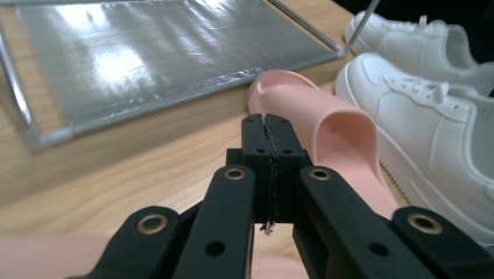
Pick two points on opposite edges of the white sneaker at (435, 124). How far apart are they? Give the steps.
Physical size: about 13.0 cm
Edge pixels: (400, 186), (460, 84)
Size in pixels = sqrt((460 - 400)^2 + (186 - 84)^2) = 118 px
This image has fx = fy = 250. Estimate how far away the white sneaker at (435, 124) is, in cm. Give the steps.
Distance = focal length * physical size / size in pixels = 250 * 13.0 / 118 = 27.5 cm
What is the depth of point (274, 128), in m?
0.102
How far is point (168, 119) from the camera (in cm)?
27.7
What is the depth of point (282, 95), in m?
0.262
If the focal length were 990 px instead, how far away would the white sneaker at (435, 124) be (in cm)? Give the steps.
Distance = focal length * physical size / size in pixels = 990 * 13.0 / 118 = 109.1 cm
